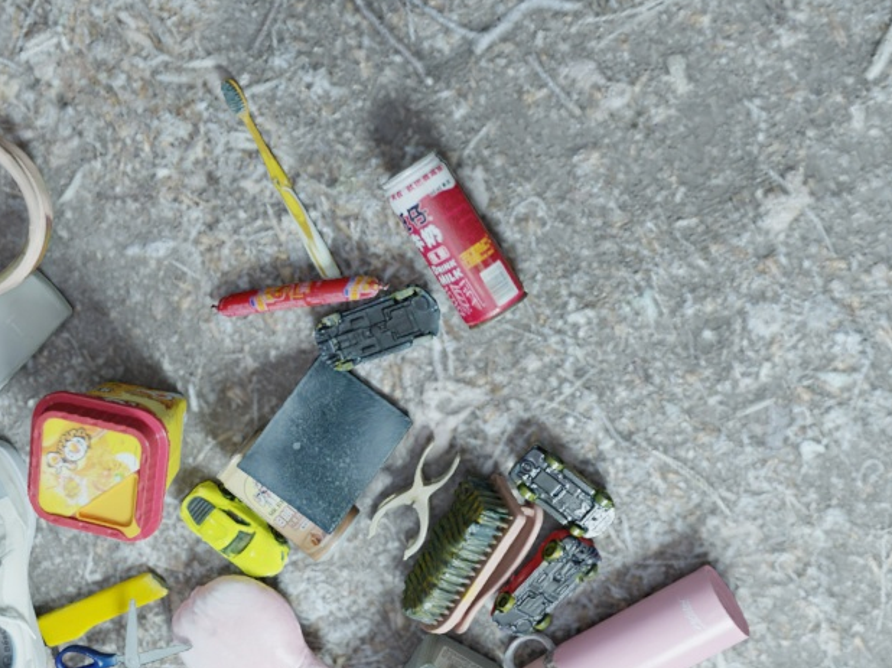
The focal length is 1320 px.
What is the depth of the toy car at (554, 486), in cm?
106.7
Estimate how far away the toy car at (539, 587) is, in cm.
109.7
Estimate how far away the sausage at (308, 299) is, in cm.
106.6
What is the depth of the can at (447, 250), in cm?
101.3
